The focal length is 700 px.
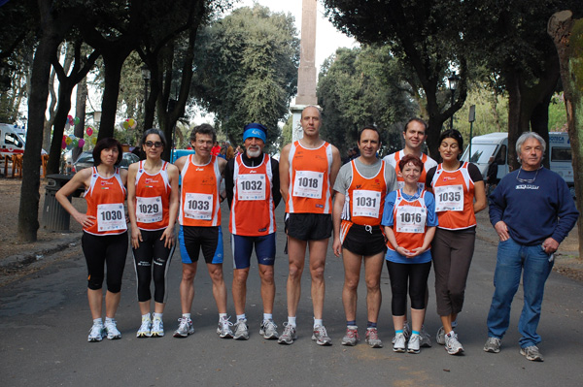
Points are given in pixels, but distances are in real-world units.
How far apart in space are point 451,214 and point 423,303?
0.78 metres

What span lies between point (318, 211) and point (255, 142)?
0.84m

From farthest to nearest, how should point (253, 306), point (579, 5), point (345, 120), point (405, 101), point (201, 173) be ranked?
1. point (345, 120)
2. point (405, 101)
3. point (579, 5)
4. point (253, 306)
5. point (201, 173)

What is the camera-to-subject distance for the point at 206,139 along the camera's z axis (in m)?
6.26

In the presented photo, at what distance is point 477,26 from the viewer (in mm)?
20719

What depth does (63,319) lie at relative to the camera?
22.5 feet

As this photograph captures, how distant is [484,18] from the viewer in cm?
2038

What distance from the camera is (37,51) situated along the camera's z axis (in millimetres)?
12789

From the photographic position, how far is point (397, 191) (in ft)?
19.5

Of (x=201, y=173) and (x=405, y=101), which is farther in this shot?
(x=405, y=101)

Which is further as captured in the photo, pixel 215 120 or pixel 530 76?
pixel 215 120

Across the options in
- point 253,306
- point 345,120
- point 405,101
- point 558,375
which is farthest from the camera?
point 345,120

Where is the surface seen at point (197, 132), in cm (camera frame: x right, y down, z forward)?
(-84, -55, 629)

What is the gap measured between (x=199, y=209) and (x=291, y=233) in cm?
86

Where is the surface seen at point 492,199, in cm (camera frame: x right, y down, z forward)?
(174, 5, 610)

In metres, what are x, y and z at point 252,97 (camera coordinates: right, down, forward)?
(-2.80, -6.85, 50.03)

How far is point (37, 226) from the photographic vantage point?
12852mm

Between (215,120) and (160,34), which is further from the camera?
(215,120)

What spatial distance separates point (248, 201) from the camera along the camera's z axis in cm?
616

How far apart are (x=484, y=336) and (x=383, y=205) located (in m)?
1.63

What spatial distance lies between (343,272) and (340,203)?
163 inches

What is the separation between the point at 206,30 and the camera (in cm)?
4750

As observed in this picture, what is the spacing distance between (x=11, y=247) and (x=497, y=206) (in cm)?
881
